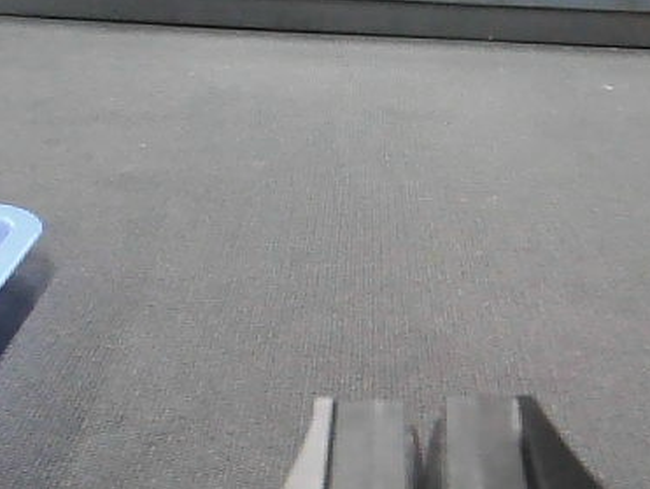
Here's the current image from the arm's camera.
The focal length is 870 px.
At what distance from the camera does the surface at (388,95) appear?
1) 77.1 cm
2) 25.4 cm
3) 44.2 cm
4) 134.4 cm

1

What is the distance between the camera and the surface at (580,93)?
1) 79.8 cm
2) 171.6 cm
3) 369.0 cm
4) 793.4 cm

1

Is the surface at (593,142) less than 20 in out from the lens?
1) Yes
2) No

2

